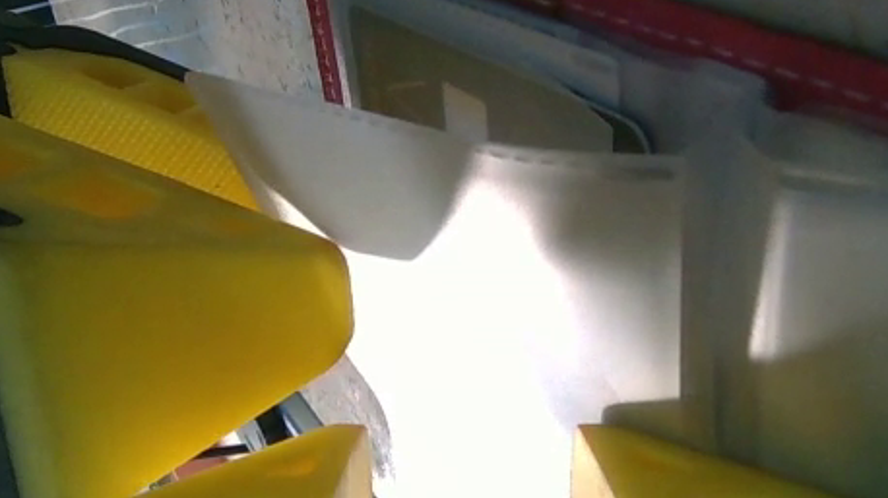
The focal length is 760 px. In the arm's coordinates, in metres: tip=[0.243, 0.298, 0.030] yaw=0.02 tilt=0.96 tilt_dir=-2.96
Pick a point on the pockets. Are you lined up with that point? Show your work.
Pockets: pixel (497, 287)
Where the gripper would land if lowered straight down: (550, 412)
Error right in the picture ≈ -0.009 m
Error up in the picture ≈ 0.016 m
Picture right, in the arm's axes = (cos(yaw), sin(yaw)) = (cos(0.02), sin(0.02)) = (1.000, 0.020)
Picture up, in the arm's axes = (-sin(yaw), cos(yaw)) = (-0.020, 1.000)
Move = error right · picture right + error up · picture up = -0.009 · (1.000, 0.020) + 0.016 · (-0.020, 1.000) = (-0.009, 0.016) m
Goal = tip + move = (0.243, 0.298) + (-0.009, 0.016) = (0.234, 0.314) m
Distance to move = √((-0.009)² + 0.016²) = 0.018 m
Lined up (within 0.02 m)? 0.018 < 0.02, so yes
